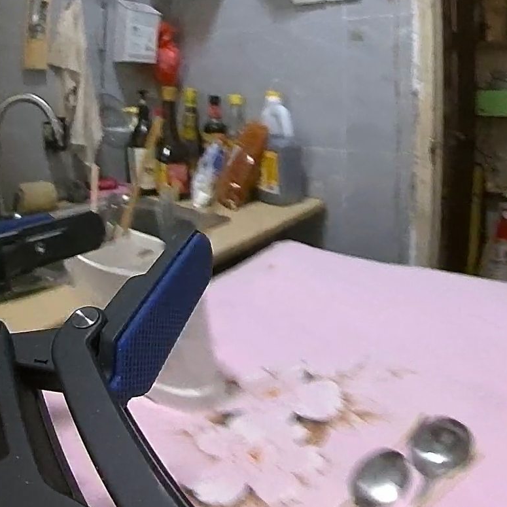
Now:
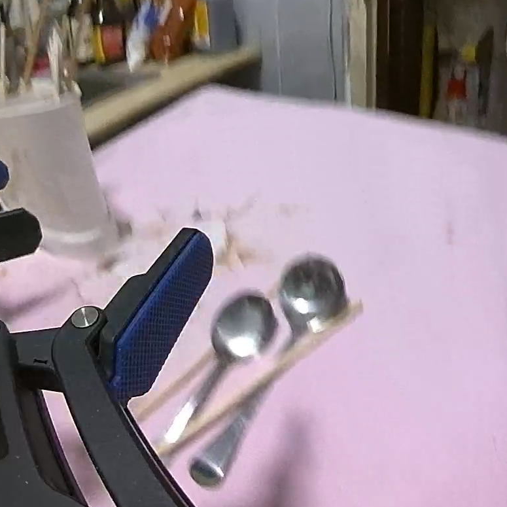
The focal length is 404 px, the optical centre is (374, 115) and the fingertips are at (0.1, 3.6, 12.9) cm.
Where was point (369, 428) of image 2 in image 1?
out of view
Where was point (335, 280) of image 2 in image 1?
[464, 435]
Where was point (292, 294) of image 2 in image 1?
[422, 449]
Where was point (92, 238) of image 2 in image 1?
[202, 394]
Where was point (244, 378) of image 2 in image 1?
out of view
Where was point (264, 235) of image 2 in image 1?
[380, 396]
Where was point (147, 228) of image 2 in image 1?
[257, 387]
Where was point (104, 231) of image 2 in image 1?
[215, 389]
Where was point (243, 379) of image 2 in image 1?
out of view
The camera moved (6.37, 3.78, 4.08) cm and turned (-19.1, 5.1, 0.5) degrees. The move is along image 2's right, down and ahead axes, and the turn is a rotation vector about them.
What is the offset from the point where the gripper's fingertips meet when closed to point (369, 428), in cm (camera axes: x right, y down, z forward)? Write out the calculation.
In image 1: out of view, so can't triangulate
Depth by eye ≈ 15.1 cm
Right of the camera ≈ -0.3 cm
Down from the camera ≈ 15.1 cm
From the fingertips = (right, down, depth) − fingertips = (-0.3, 15.1, 15.1) − (0.1, 3.6, 12.9) = (-0.4, 11.5, 2.2) cm
Between the fingers? no
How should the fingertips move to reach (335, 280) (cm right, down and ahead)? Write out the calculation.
In image 1: (464, 435)
Lens distortion: too large to triangulate
Depth by eye ≈ 22.0 cm
Right of the camera ≈ -2.2 cm
Down from the camera ≈ 9.6 cm
From the fingertips = (right, down, depth) − fingertips = (-2.2, 9.6, 22.0) − (0.1, 3.6, 12.9) = (-2.3, 6.0, 9.1) cm
Between the fingers? no
